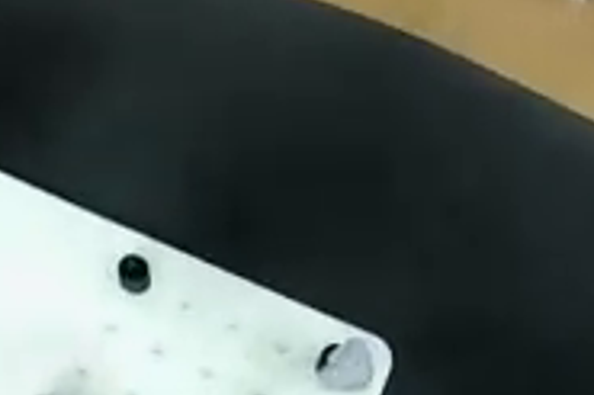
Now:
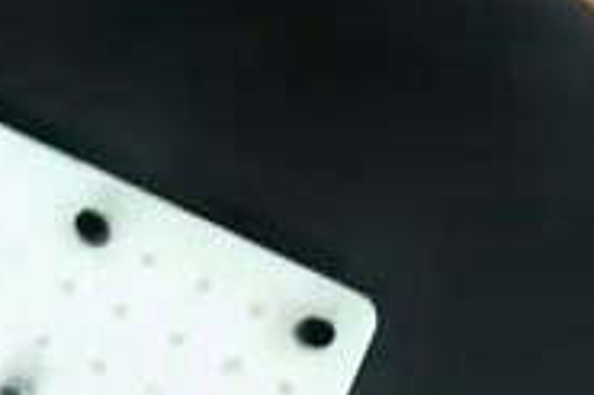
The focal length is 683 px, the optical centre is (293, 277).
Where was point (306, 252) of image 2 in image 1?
[329, 303]
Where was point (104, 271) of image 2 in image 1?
[142, 314]
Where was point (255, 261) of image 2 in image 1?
[281, 309]
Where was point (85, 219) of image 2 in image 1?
[127, 266]
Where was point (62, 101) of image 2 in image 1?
[109, 183]
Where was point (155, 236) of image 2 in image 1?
[191, 286]
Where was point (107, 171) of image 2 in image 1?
[148, 235]
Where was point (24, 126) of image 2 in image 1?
[75, 202]
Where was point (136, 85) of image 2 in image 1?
[173, 172]
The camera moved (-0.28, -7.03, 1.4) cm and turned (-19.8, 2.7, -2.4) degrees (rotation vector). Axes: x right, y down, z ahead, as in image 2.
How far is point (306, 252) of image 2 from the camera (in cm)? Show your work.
Same point in image 1: (329, 303)
Lens distortion: small
Corrected for the turn = (329, 303) rotated by (19.8, -2.7, 2.4) degrees = (301, 61)
Shift in y = 61 - 252 = -191 px
Pixels from centre = 61 - 277 = -216 px
Depth = (focal length · move down - pixels from centre · move ahead) / shift = (683 · (-7.03) - (-216) · 1.4) / (-191) = (-4801.49 - (-302.4)) / (-191) = -4499.09 / (-191) = 23.6 cm
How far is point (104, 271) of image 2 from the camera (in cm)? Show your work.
Same point in image 1: (142, 314)
Lens distortion: small
Corrected for the turn = (142, 314) rotated by (19.8, -2.7, 2.4) degrees = (104, 63)
Shift in y = 63 - 271 = -208 px
Pixels from centre = 63 - 277 = -214 px
Depth = (focal length · move down - pixels from centre · move ahead) / shift = (683 · (-7.03) - (-214) · 1.4) / (-208) = (-4801.49 - (-299.6)) / (-208) = -4501.89 / (-208) = 21.6 cm
